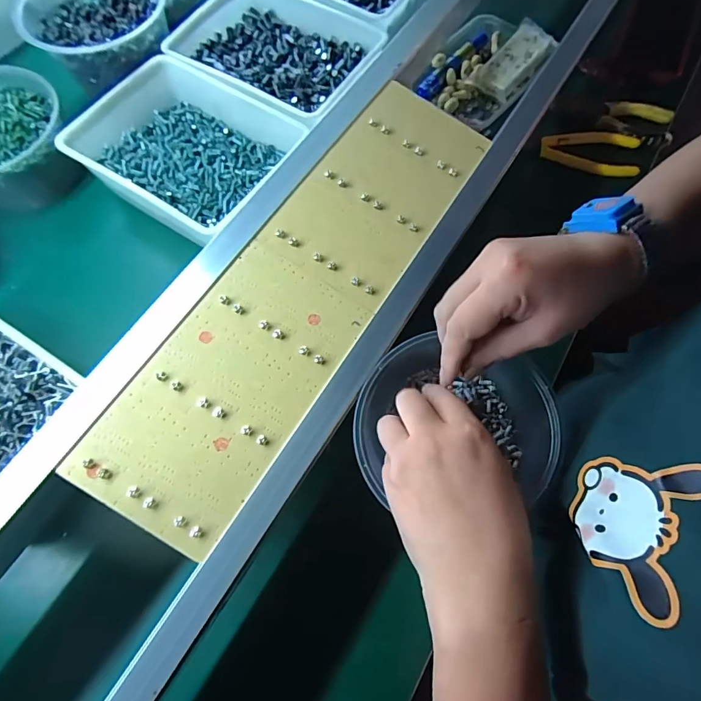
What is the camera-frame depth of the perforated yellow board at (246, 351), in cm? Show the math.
Opposite edges: (430, 103), (128, 520)
True span across the view ≈ 39.4 cm
Span in the image = √((430 - 128)² + (520 - 103)²) = 515 px
Focal length ≈ 410 px
Depth = focal length · true span / span in the image = 410 · 39.4 / 515 = 31.4 cm
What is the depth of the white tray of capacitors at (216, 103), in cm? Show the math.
Opposite edges: (86, 111), (228, 221)
True span across the view ≈ 17.4 cm
Span in the image = √((228 - 86)² + (221 - 111)²) = 180 px
Depth = focal length · true span / span in the image = 410 · 17.4 / 180 = 39.6 cm
